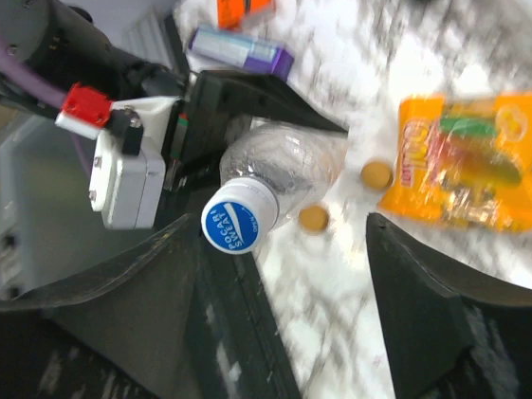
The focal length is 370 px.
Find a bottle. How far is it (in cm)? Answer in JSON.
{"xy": [279, 169], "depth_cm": 19.5}
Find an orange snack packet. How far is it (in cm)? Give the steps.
Position in the image: (481, 159)
Edge pixels: (476, 99), (481, 224)
Size in pixels = sqrt((481 - 476)^2 + (224 - 99)^2) = 125 px
True size ≈ 12.6 cm
Distance = focal length * true size / size in pixels = 370 * 12.6 / 125 = 37.3 cm
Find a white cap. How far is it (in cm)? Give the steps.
Position in the image: (241, 213)
Edge pixels: (211, 243), (267, 187)
Size in pixels = sqrt((267 - 211)^2 + (243 - 187)^2) = 79 px
True size ≈ 3.6 cm
Distance = focal length * true size / size in pixels = 370 * 3.6 / 79 = 16.9 cm
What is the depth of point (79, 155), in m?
0.76
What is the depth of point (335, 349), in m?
0.45
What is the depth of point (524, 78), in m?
0.42
